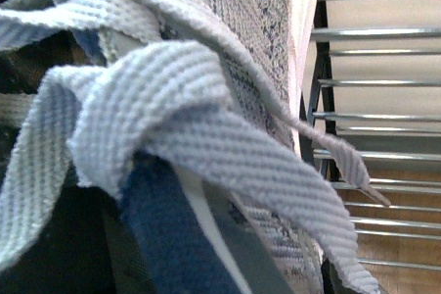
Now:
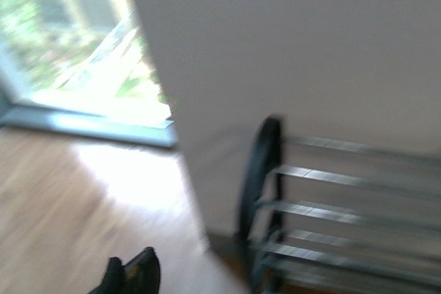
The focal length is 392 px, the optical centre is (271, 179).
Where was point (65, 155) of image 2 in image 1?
hidden
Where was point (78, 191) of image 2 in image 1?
hidden
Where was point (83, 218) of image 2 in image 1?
hidden
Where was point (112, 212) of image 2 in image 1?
hidden
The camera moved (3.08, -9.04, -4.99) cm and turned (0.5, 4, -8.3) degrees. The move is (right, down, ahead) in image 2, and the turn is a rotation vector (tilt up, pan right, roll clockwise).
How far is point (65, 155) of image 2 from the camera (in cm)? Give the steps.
Same point in image 1: hidden, so can't triangulate
Estimated depth: about 110.9 cm
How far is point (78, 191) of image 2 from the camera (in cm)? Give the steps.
Same point in image 1: hidden, so can't triangulate
Estimated depth: about 103.5 cm
